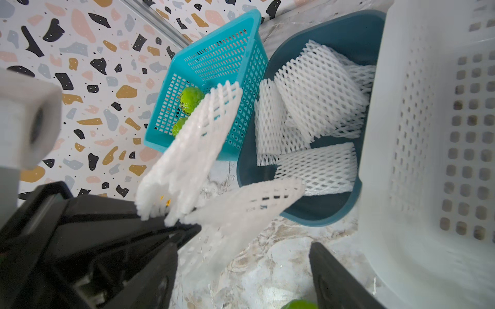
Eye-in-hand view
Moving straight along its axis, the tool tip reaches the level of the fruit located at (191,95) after 0.410m.
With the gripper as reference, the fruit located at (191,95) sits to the left.
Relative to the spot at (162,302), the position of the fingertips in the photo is higher.
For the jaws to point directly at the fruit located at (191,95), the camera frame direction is up.
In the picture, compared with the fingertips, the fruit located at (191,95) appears higher.
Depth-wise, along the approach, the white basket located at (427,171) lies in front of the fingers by 0.081m.
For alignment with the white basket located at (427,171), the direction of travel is right.
